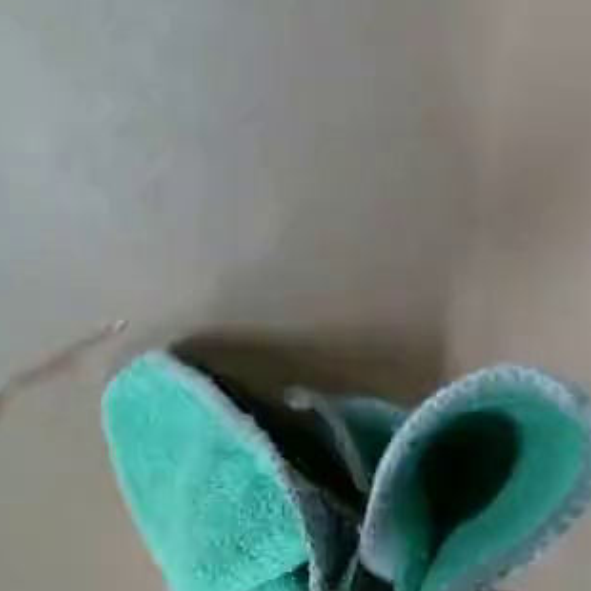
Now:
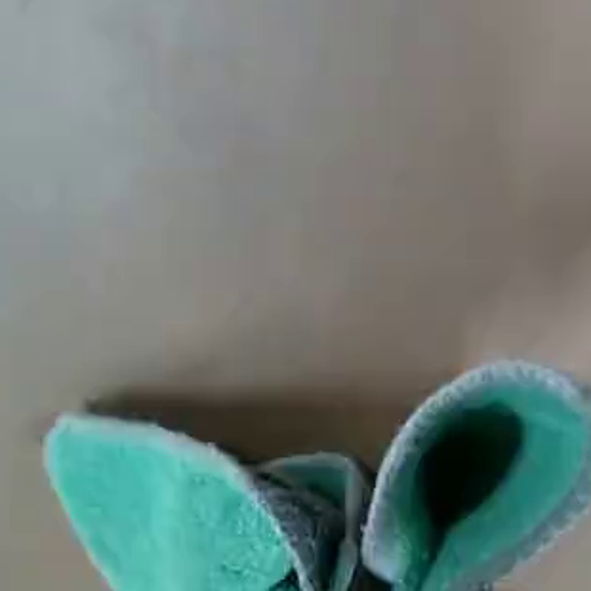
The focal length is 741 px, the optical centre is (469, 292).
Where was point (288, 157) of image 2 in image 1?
[181, 82]
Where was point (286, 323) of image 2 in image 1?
[200, 246]
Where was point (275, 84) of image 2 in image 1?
[161, 14]
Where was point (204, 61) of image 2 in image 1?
[98, 1]
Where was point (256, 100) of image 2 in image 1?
[147, 31]
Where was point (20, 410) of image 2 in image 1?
out of view
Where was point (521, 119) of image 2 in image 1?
[374, 14]
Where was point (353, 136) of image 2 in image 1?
[234, 53]
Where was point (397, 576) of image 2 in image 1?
moved
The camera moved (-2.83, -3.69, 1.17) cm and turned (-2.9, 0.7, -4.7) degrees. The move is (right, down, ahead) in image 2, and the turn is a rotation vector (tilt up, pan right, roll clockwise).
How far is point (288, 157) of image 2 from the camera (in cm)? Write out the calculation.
Match in image 1: (181, 82)
Lens distortion: small
Without the rotation = (181, 82) rotated by (2.9, -0.7, 4.7) degrees = (186, 16)
Shift in y = 16 − 157 = -141 px
Pixels from centre = 16 − 292 = -276 px
Depth = (focal length × move down − pixels from centre × move ahead) / shift = (741 × (-3.69) − (-276) × 1.17) / (-141) = (-2734.29 − (-322.92)) / (-141) = -2411.37 / (-141) = 17.1 cm
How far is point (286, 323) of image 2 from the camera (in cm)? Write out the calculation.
Match in image 1: (200, 246)
Lens distortion: small
Without the rotation = (200, 246) rotated by (2.9, -0.7, 4.7) degrees = (195, 185)
Shift in y = 185 − 323 = -138 px
Pixels from centre = 185 − 292 = -107 px
Depth = (focal length × move down − pixels from centre × move ahead) / shift = (741 × (-3.69) − (-107) × 1.17) / (-138) = (-2734.29 − (-125.19)) / (-138) = -2609.1 / (-138) = 18.9 cm
